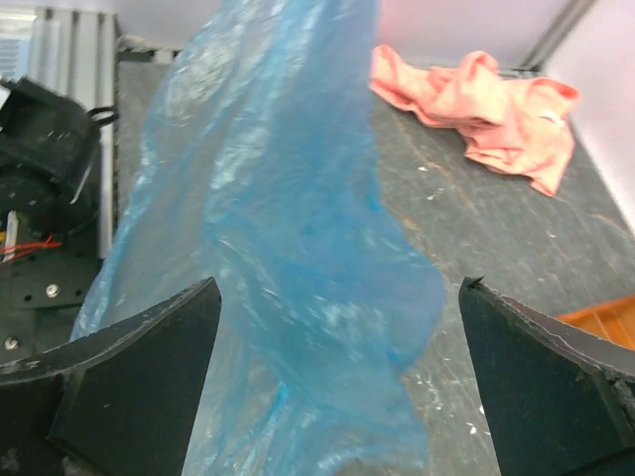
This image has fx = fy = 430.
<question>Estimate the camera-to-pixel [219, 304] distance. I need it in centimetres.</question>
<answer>15.3</answer>
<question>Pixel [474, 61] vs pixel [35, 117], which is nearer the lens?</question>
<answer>pixel [35, 117]</answer>
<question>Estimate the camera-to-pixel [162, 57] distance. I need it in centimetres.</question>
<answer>59.8</answer>
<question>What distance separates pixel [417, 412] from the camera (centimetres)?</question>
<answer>42.8</answer>
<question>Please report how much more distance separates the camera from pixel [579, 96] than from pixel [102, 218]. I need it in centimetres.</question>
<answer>25.9</answer>
